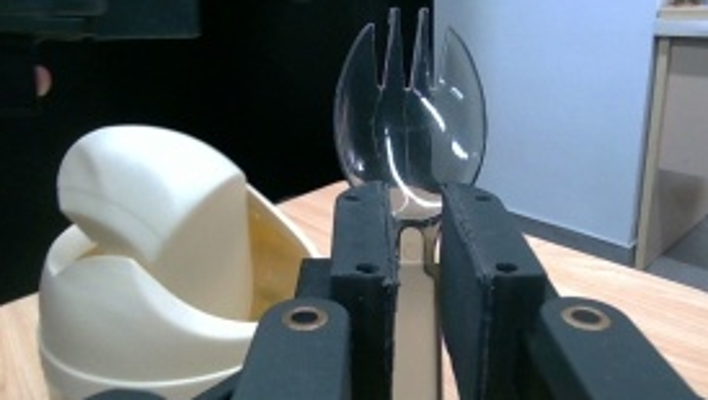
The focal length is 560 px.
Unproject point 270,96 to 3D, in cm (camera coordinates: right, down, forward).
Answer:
(-24.1, -29.8, 161.9)

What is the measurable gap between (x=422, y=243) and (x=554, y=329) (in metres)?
0.035

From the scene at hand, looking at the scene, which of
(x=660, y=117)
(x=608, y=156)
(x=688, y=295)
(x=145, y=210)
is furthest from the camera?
(x=608, y=156)

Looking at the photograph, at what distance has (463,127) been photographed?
9.8 cm

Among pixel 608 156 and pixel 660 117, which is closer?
pixel 660 117

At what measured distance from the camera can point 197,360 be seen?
218mm

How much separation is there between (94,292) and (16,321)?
379 millimetres

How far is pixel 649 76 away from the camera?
1.379m

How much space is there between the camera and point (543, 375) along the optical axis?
0.065m

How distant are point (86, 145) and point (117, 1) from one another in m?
0.067

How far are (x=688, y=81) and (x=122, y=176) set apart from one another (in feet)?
4.736

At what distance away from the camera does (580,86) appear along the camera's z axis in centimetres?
152.0

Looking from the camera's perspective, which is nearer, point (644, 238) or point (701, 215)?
point (644, 238)

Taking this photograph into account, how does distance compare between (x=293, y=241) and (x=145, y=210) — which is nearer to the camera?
(x=145, y=210)

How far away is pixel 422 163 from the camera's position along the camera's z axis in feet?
0.317

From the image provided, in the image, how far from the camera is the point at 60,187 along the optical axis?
0.736ft

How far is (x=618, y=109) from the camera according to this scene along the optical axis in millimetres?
1463

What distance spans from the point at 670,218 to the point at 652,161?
26.0 cm

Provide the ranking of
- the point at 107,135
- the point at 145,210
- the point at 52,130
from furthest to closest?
the point at 52,130
the point at 107,135
the point at 145,210

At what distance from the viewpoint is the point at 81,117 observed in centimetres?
126.9

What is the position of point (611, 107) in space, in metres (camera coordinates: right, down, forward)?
(0.686, -0.248, 1.476)

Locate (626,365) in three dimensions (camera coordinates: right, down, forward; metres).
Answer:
(0.028, 0.017, 0.058)

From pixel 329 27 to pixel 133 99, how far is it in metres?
0.629
